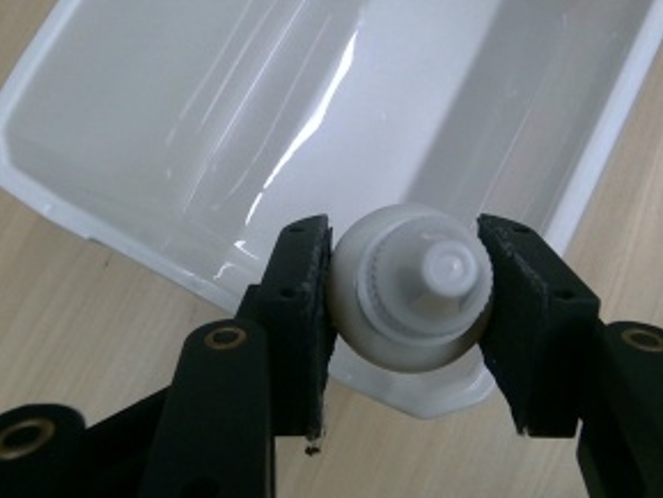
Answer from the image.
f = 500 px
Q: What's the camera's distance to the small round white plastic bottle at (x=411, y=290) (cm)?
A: It's about 7.9 cm away.
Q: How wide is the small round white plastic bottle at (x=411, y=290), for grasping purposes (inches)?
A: Around 1.1 in across.
